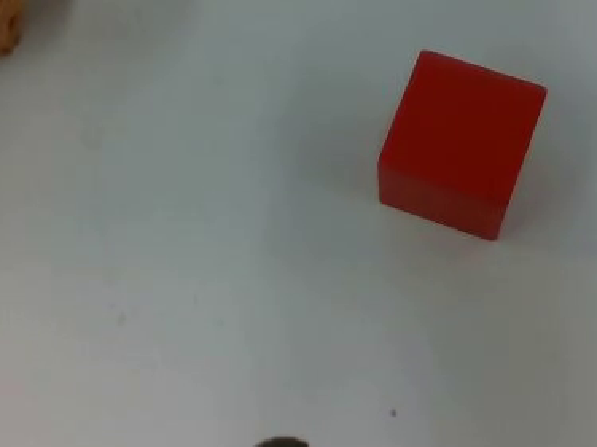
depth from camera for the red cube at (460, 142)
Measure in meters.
roughly 0.339 meters
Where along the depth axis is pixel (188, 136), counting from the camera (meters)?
roughly 0.402 meters
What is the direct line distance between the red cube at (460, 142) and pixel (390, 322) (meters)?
roughly 0.077 meters
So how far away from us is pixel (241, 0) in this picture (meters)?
roughly 0.420 meters
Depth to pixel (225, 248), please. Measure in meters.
roughly 0.385 meters
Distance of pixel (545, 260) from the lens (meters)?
roughly 0.372 meters
